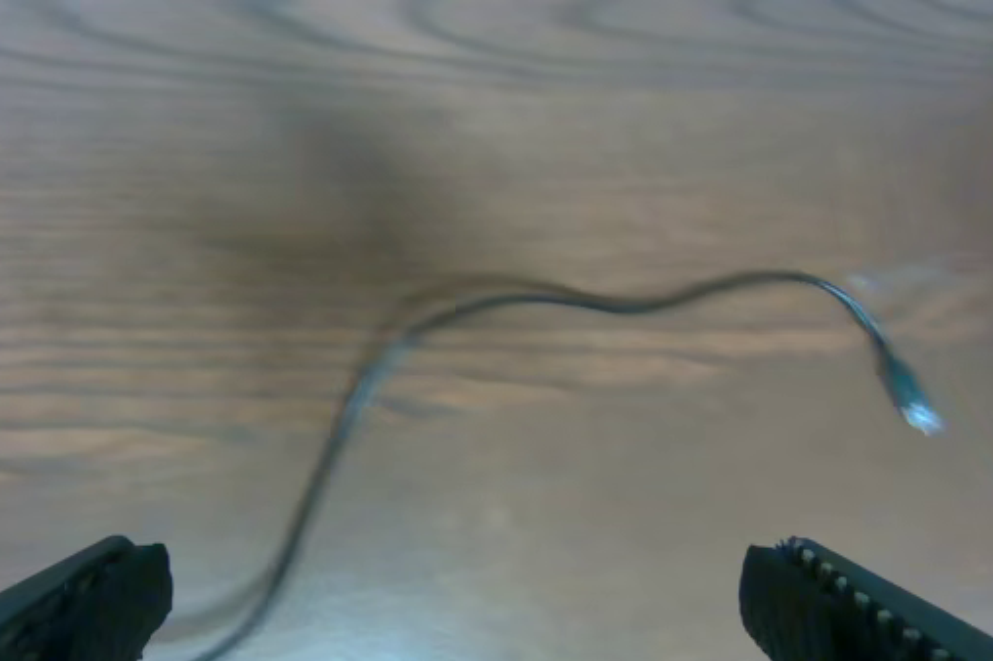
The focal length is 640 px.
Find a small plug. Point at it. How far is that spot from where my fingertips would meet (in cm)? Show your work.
Where the fingertips would meet: at (454, 577), depth ~ 9.5 cm
Small plug: at (906, 390), depth ~ 39.6 cm
Forward = object depth - fingertip depth = 39.6 - 9.5 = 30.1 cm
Right of the fingertips ~ 28.1 cm
Down from the fingertips ~ -1.0 cm
Straight-line distance = sqrt(forward**2 + right**2 + down**2) = sqrt(30.1**2 + 28.1**2 + (-1.0)**2) = 41.2 cm
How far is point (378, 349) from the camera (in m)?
0.326
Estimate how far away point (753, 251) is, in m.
0.397
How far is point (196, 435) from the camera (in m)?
0.296
